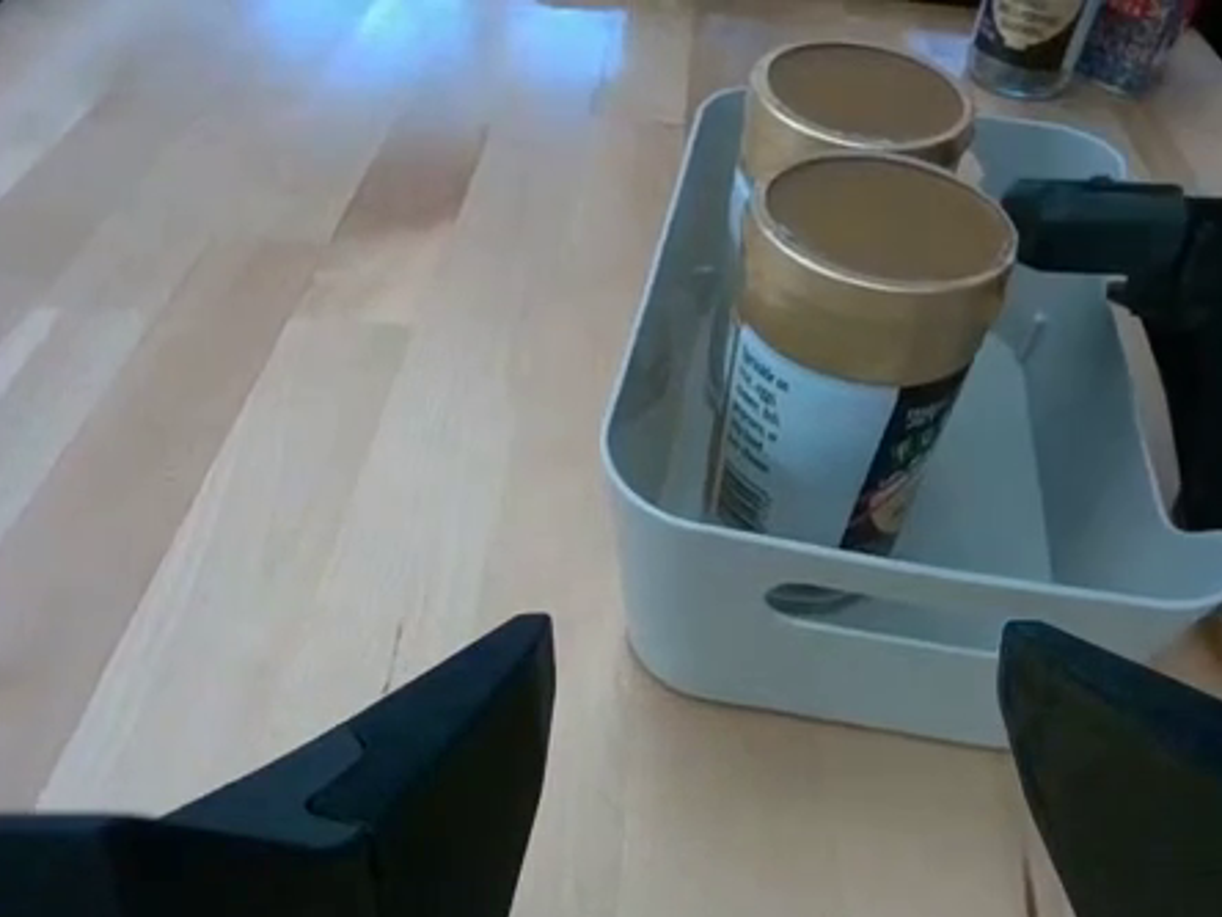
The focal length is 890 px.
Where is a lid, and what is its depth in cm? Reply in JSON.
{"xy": [876, 246], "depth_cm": 18.6}
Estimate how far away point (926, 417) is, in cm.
20.5
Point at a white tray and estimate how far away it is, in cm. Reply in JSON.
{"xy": [1041, 538], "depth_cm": 28.3}
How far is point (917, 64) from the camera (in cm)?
23.9
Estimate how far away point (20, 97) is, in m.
0.425
